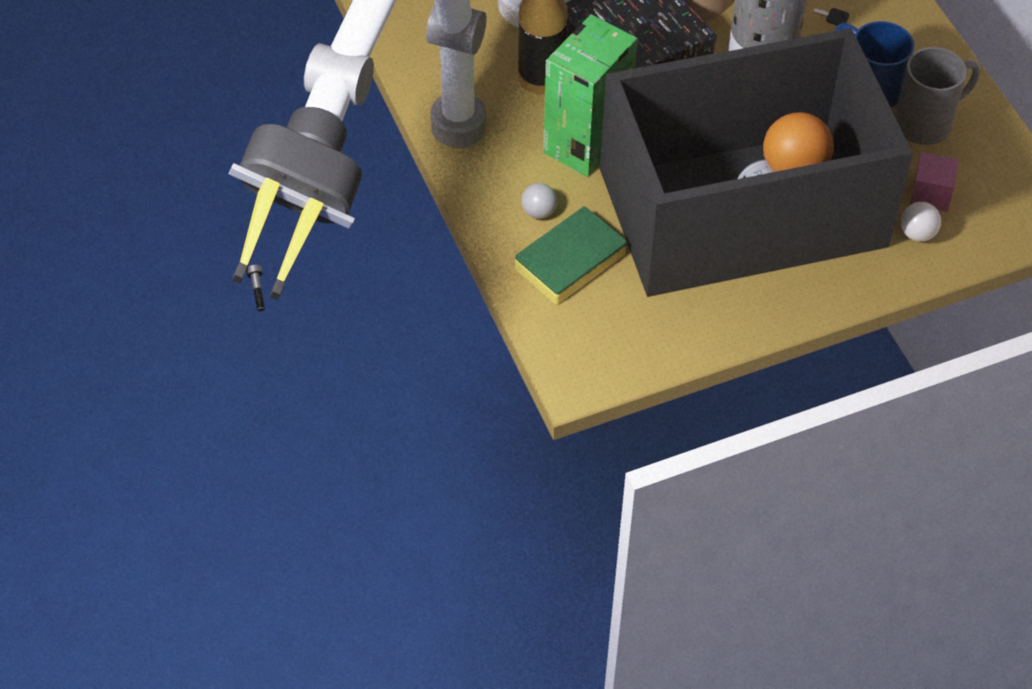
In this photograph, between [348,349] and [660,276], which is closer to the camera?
[660,276]

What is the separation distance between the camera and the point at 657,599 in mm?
2229

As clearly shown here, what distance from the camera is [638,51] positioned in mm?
2546

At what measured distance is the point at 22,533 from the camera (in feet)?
10.75

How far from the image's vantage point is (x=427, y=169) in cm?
250.4

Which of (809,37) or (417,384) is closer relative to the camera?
(809,37)

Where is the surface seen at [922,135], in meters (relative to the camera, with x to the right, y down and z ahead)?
(0.499, -0.257, 2.520)

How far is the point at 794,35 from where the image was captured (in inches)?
100.49

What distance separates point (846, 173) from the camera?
229.9cm

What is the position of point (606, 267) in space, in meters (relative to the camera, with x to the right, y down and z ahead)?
(0.107, -0.090, 2.413)

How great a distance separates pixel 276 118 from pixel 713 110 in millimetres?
1510

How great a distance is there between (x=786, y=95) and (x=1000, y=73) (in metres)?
0.56

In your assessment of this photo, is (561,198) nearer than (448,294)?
Yes

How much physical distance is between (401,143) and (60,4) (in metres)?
0.75

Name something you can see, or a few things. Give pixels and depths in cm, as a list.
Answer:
- ball [538, 200]: 242.7 cm
- box [582, 91]: 238.5 cm

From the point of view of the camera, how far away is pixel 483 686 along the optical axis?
10.262 feet

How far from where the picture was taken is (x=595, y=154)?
2480 millimetres

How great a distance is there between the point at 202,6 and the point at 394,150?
0.53m
